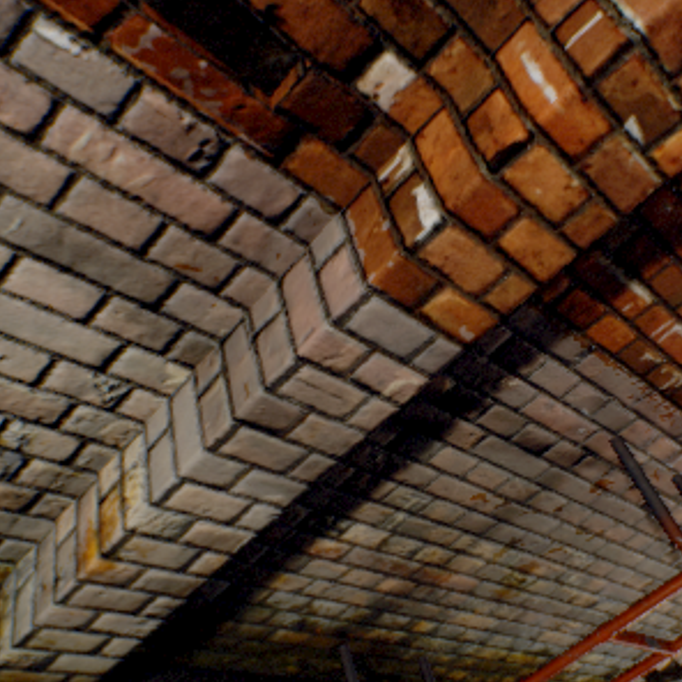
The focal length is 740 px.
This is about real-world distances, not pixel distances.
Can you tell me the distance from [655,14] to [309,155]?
0.58 m

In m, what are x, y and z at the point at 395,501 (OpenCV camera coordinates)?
(0.16, 0.46, 2.06)

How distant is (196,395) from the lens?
1525 millimetres

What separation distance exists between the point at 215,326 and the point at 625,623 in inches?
51.8

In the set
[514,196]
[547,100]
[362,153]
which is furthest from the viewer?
[362,153]

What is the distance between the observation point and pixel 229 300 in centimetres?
148

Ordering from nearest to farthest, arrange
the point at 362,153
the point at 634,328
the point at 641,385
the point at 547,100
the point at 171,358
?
1. the point at 547,100
2. the point at 362,153
3. the point at 171,358
4. the point at 634,328
5. the point at 641,385

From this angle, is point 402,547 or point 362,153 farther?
point 402,547

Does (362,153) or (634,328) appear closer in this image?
(362,153)

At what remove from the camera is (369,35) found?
117 centimetres

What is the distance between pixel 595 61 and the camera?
40.5 inches

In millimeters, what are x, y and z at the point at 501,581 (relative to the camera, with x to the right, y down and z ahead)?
(589, 878, 2561)

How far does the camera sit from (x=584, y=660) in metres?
3.33

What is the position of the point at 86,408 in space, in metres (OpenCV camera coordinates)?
(-0.51, 0.15, 1.59)

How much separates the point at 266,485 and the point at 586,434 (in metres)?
1.01

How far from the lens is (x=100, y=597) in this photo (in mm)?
1667

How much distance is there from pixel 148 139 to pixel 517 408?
112 cm

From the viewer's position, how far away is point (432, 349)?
1.36 metres

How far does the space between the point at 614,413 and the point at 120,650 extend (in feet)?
4.71

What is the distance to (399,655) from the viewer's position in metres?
2.77

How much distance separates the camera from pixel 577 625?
9.90 feet

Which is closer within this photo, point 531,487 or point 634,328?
point 634,328

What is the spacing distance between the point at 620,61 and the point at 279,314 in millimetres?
718
